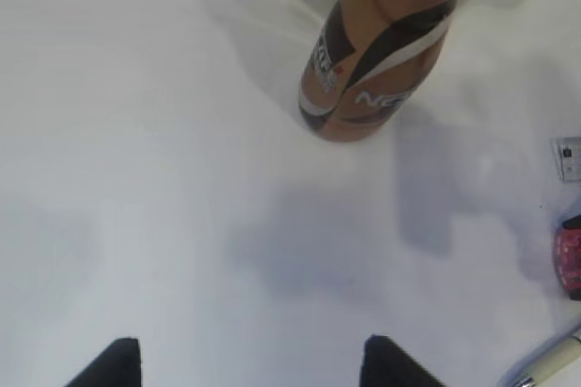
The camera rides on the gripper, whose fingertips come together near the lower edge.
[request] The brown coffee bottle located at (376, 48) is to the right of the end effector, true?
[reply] Yes
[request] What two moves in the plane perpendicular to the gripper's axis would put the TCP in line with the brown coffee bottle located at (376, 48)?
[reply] Go 0.057 metres right and 0.068 metres up.
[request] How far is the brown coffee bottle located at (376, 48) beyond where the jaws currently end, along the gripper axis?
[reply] 0.149 metres in the pointing direction.
